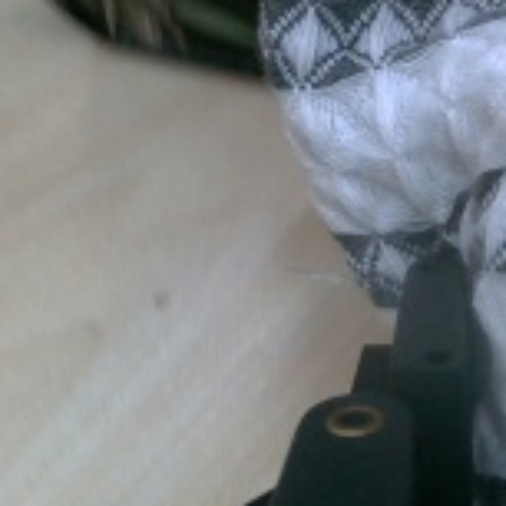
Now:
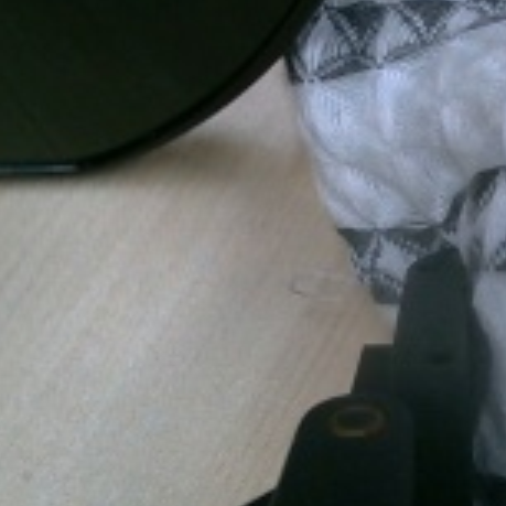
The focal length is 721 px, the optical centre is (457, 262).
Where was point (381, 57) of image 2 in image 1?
moved
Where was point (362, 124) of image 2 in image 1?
moved
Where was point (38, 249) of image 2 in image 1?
hidden
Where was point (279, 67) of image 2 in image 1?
out of view
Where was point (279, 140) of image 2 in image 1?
out of view
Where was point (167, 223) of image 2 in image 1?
out of view
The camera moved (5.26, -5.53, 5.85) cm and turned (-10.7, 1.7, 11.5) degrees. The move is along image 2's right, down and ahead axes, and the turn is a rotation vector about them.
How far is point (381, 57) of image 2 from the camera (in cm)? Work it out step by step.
Match in image 1: it moved, so can't triangulate
Depth ≈ 8.3 cm
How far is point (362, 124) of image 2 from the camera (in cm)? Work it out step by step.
Match in image 1: it moved, so can't triangulate
Depth ≈ 8.4 cm
